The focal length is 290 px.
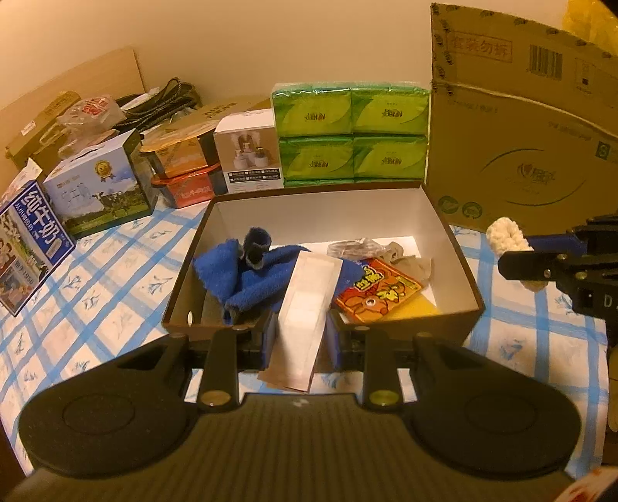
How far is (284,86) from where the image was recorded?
0.448 metres

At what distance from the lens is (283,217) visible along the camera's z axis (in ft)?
1.556

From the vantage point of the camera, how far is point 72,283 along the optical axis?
0.506 metres

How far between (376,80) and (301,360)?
1.018m

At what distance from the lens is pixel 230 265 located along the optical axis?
0.371m

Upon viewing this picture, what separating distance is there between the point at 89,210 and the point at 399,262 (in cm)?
73.1

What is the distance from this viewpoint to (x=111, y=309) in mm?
445

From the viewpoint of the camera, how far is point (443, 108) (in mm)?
376

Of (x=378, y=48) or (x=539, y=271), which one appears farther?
(x=378, y=48)

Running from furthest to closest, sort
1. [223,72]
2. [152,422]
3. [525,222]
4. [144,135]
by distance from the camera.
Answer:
[223,72] > [144,135] > [525,222] > [152,422]

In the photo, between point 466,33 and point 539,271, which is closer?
point 539,271

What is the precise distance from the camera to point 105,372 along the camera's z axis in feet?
0.198

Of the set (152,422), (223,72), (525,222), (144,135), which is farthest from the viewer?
(223,72)

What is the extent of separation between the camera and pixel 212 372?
0.073 meters

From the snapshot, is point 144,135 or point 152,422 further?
point 144,135

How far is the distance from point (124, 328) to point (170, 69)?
1.380 metres

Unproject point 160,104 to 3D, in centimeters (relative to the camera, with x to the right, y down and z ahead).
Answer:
(-62.8, -62.7, 107.4)

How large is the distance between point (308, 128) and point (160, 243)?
1.268 ft

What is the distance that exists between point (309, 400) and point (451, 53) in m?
0.456

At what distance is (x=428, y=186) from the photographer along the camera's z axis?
487 mm

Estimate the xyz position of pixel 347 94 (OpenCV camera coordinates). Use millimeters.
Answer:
(76, -244, 419)

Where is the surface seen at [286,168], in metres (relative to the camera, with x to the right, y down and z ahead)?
(-0.025, -0.138, 0.514)

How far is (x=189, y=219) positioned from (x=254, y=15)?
882 millimetres
